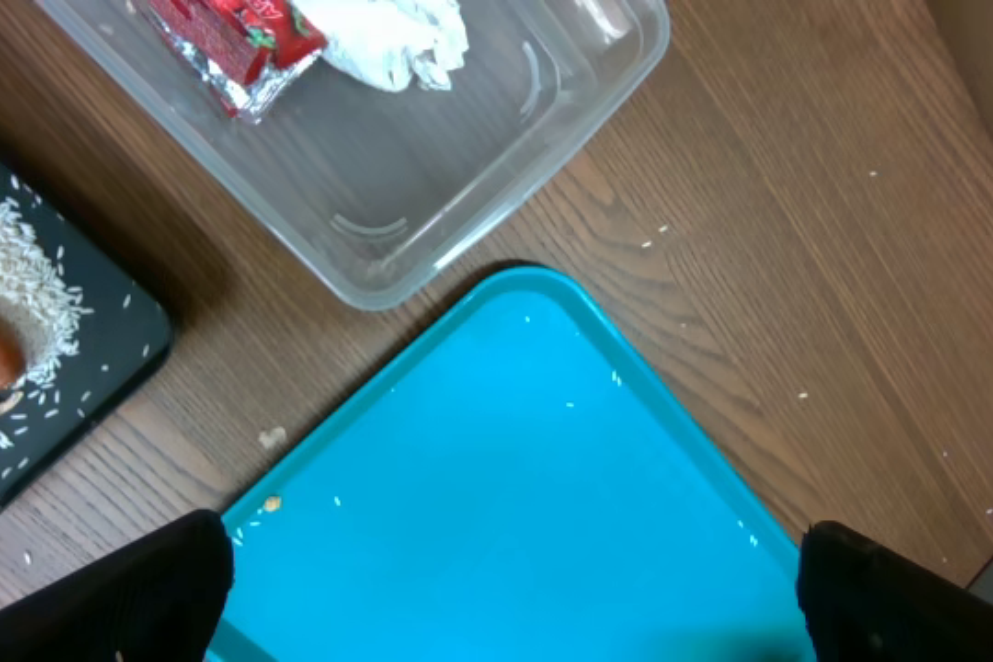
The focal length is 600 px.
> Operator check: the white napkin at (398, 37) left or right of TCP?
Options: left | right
left
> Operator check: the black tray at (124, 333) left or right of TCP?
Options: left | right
left
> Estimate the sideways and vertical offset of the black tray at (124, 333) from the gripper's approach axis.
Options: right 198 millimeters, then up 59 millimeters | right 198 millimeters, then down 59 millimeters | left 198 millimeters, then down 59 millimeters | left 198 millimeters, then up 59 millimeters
left 198 millimeters, then down 59 millimeters
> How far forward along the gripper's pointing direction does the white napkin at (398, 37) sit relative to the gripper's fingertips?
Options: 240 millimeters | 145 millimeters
240 millimeters
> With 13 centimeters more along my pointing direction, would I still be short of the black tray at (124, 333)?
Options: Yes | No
Yes
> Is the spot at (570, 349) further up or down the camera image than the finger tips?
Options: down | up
up
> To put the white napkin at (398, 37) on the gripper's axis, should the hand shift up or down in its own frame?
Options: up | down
up
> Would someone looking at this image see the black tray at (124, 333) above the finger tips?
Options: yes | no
yes
